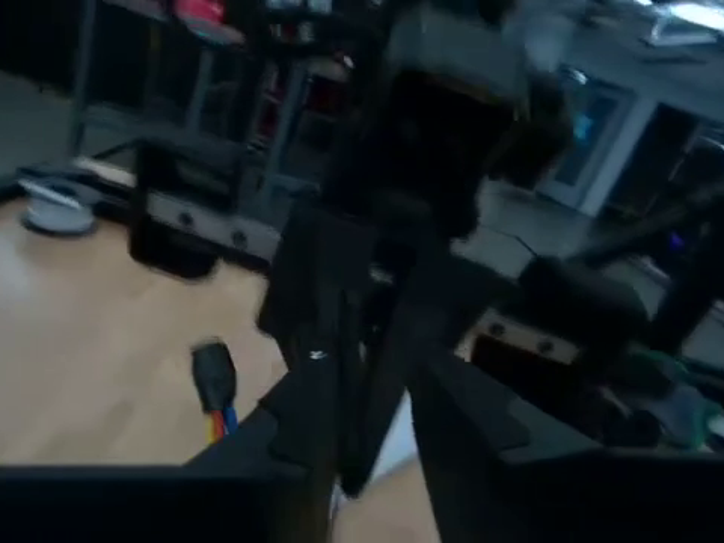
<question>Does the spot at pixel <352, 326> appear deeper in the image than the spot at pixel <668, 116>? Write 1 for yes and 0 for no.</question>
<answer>0</answer>
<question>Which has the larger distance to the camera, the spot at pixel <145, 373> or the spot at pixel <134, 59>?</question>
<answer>spot at pixel <134, 59></answer>
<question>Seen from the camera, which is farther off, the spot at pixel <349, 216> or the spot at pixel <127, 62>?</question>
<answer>spot at pixel <127, 62></answer>
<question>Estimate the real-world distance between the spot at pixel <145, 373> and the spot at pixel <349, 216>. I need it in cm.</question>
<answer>21.7</answer>
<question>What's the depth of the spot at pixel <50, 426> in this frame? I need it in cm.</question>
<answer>24.4</answer>
